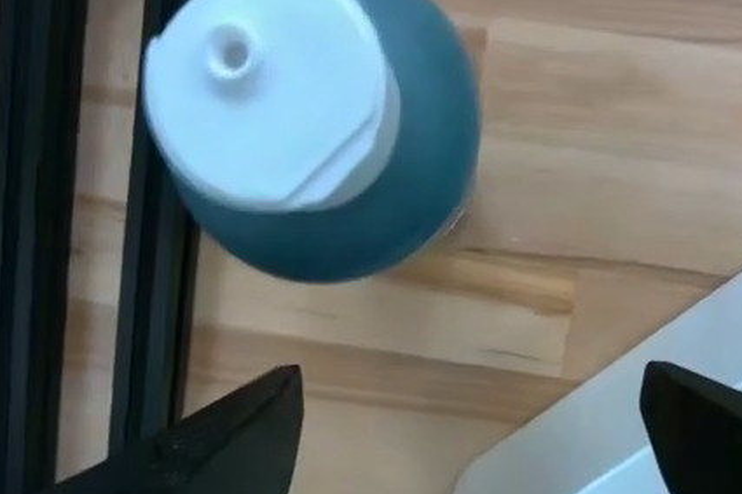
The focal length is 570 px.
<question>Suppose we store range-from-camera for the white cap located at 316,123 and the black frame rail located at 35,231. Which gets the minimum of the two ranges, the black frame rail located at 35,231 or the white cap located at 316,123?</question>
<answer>the white cap</answer>
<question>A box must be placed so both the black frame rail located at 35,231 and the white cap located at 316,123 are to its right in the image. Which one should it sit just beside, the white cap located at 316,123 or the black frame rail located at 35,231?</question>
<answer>the black frame rail</answer>
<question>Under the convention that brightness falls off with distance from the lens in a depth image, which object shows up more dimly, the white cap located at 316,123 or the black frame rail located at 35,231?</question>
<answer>the black frame rail</answer>
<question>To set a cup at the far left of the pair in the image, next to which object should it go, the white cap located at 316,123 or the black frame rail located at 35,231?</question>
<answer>the black frame rail</answer>
